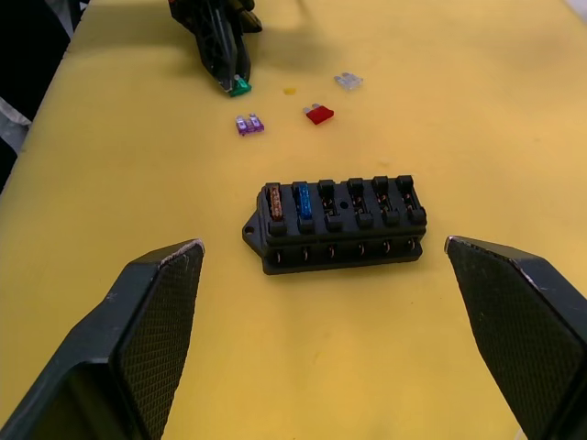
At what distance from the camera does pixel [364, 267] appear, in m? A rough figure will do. 0.22 meters from the camera.
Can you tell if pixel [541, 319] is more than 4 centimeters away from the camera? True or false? true
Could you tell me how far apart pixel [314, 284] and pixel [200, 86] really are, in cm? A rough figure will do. Around 19 centimeters.
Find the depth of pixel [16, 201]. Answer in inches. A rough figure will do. It's about 9 inches away.
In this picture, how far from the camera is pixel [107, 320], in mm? Somewhere near 61 millimeters.
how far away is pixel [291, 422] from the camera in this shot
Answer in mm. About 166 millimeters.
